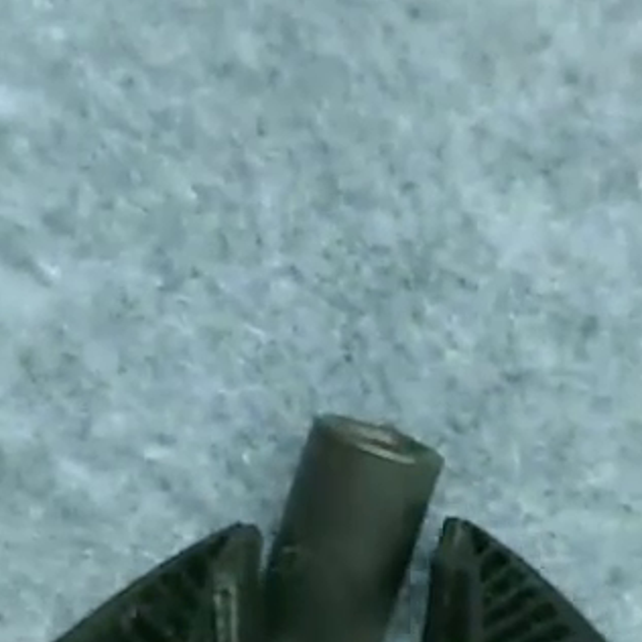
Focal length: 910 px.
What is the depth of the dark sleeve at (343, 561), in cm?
11.4
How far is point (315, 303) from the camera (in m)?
0.127
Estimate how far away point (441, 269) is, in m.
0.124
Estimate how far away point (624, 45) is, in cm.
11.9
